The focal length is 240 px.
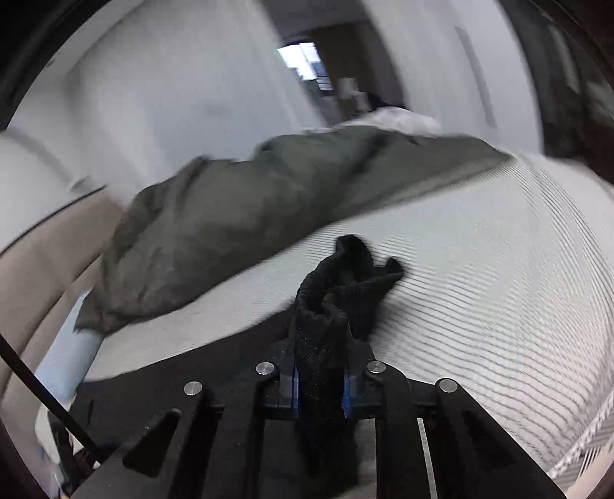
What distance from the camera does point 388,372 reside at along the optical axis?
0.072 meters

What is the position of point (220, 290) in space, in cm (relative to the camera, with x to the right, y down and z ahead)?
(-25.2, 7.0, 59.4)

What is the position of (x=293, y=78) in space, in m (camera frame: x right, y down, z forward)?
(-0.170, -1.466, 1.452)

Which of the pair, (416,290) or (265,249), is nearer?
(416,290)

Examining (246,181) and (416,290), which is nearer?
(416,290)

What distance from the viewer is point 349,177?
61.6cm

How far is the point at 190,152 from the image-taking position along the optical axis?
1655 millimetres

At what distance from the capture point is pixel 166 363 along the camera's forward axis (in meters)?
0.380

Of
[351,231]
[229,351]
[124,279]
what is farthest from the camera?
[124,279]

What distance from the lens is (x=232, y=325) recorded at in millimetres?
434

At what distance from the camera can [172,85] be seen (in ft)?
4.272

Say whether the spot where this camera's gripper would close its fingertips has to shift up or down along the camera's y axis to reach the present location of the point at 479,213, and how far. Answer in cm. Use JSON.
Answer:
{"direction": "up", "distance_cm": 13.1}

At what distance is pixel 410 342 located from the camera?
0.799 ft

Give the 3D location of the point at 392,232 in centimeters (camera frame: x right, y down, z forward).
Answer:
(15.5, -6.4, 45.5)

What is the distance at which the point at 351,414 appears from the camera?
0.062m

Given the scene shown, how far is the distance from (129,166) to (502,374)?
2.514 metres

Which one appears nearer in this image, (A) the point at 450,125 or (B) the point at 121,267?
(B) the point at 121,267

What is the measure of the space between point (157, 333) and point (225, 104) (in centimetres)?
180.3

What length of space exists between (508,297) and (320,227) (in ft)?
1.567

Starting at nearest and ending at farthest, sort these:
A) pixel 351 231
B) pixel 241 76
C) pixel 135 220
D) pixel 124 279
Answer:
pixel 351 231, pixel 124 279, pixel 135 220, pixel 241 76

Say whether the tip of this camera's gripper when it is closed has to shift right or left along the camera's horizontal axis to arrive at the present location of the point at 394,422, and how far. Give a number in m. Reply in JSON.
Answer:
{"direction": "right", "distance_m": 0.020}

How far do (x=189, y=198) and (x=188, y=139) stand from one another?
1.491 meters

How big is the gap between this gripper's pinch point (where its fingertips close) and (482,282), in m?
0.251

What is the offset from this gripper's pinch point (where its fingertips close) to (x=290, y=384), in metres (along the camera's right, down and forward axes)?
(-0.009, 0.004, -0.057)

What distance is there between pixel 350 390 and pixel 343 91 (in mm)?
3068

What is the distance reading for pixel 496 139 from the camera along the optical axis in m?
1.247

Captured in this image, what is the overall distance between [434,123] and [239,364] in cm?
128.4
